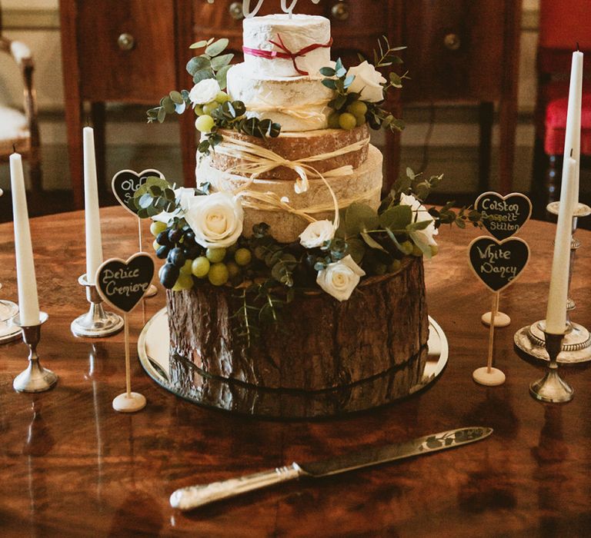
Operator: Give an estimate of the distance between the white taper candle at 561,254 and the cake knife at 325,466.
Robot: The distance from the white taper candle at 561,254 to the cake knife at 325,466 is 34 cm.
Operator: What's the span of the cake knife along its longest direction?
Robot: The object referred to as the cake knife is roughly 32 cm long.
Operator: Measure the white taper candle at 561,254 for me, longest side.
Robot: Physically, the white taper candle at 561,254 is about 19 cm in length.
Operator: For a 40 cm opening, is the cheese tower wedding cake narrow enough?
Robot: yes
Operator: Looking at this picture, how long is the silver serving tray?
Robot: The estimated length of the silver serving tray is 32 cm.
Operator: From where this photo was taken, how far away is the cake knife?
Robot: In this image, the depth of the cake knife is roughly 136 cm.
